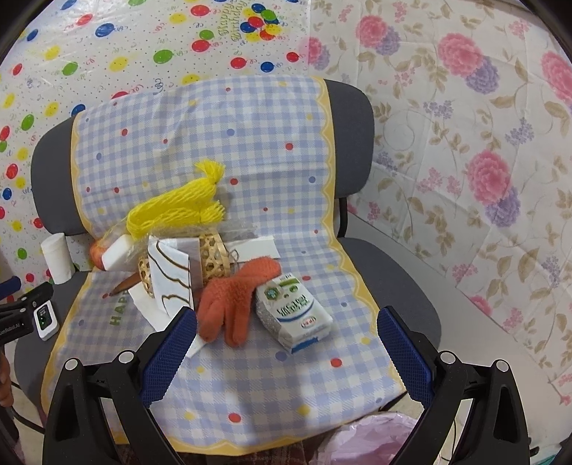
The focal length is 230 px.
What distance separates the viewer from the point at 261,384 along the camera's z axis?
0.745 ft

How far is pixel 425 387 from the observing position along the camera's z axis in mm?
54

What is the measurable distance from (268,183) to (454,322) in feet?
1.937

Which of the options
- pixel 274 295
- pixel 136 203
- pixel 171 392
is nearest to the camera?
pixel 171 392

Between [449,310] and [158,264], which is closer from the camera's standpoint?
[158,264]

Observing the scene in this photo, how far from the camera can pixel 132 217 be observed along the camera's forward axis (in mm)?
236

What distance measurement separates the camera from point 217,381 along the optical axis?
22.2 cm

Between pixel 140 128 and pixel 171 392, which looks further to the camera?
pixel 140 128

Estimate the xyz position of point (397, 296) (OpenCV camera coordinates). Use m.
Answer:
(0.193, 0.108, 0.346)

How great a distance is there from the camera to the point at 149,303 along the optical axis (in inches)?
11.49

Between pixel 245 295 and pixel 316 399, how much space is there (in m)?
0.166

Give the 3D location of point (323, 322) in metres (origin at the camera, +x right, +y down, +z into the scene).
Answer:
(0.048, 0.113, 0.269)

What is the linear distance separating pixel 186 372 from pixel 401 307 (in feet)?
1.106

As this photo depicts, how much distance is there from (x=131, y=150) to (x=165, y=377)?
425 mm

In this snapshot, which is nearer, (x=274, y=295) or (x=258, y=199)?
(x=274, y=295)

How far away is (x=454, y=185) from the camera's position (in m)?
0.394

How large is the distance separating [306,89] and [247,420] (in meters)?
0.566

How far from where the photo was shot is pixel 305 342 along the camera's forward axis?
268 millimetres

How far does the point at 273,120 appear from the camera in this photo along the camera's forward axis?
1.339 ft

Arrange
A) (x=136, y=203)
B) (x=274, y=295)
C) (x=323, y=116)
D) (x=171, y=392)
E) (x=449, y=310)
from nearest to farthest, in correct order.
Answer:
(x=171, y=392)
(x=274, y=295)
(x=136, y=203)
(x=323, y=116)
(x=449, y=310)

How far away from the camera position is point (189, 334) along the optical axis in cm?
9.5

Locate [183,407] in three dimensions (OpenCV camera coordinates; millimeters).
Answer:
(-127, 213, 195)

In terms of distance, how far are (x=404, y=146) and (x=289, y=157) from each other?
0.968ft
